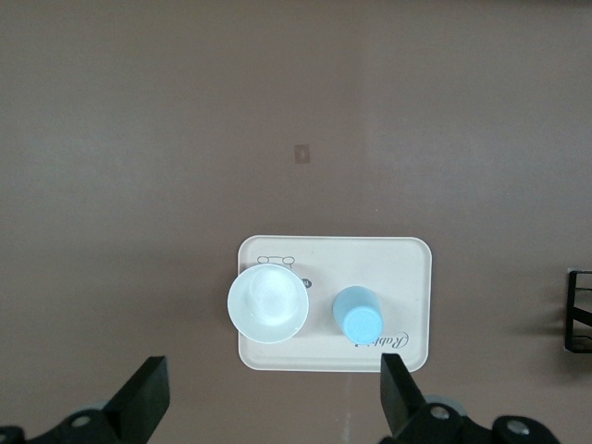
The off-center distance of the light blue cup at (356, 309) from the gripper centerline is 9 cm to the right.
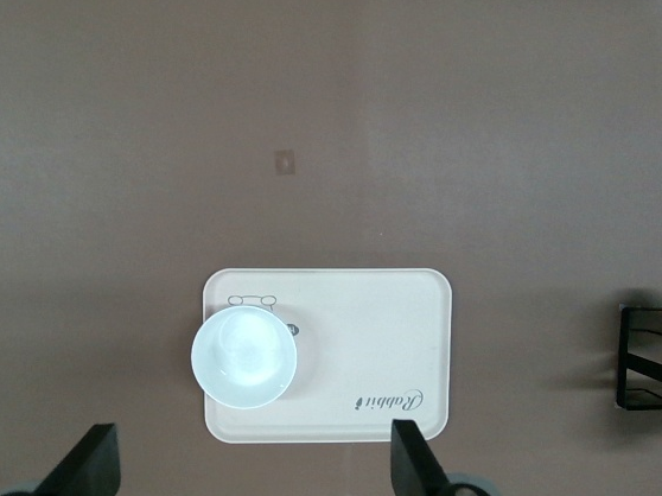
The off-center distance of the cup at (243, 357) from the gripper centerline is 4 cm to the left.
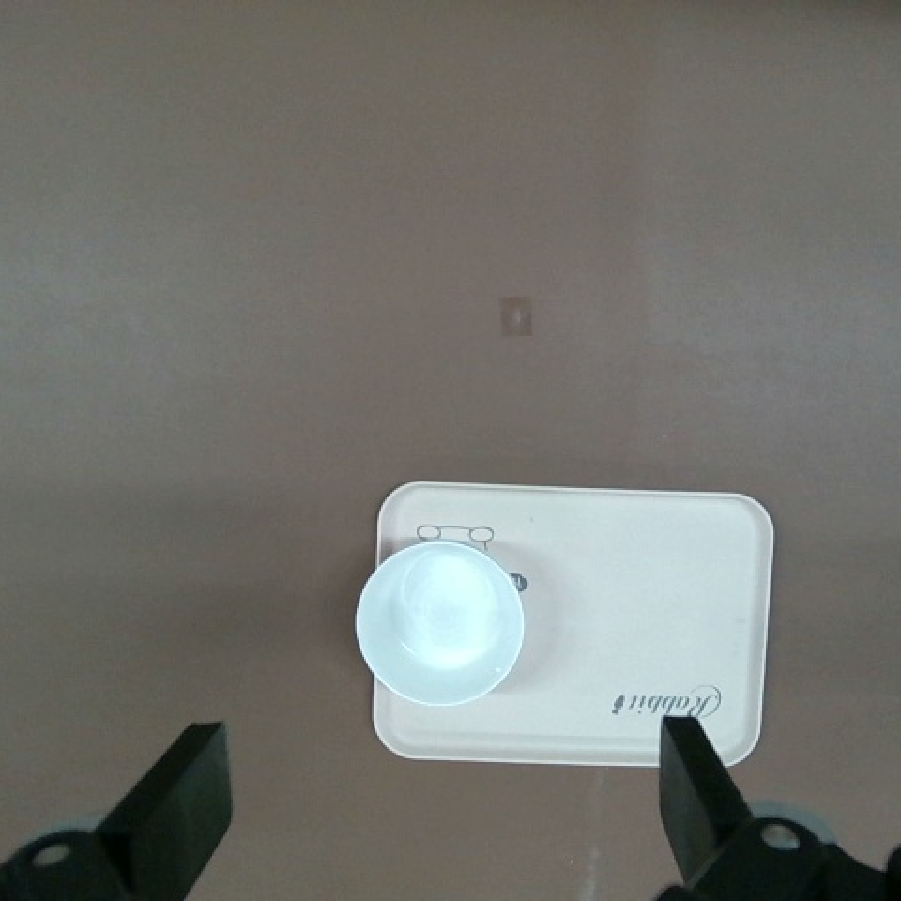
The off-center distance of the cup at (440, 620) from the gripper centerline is 3 cm to the left.
